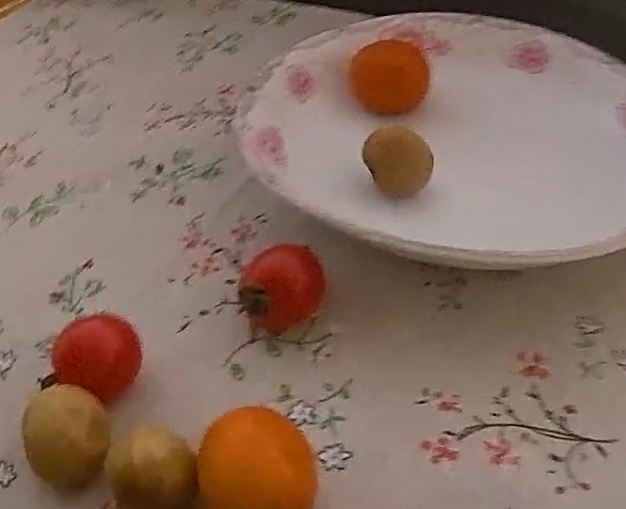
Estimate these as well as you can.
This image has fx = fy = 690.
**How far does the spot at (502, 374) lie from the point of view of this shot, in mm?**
216 millimeters

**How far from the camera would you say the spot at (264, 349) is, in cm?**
23.1 centimeters

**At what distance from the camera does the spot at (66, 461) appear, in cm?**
18.5 centimeters

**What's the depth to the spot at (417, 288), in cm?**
24.5 centimeters

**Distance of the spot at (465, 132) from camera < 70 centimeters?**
yes

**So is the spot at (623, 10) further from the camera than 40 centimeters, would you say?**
no

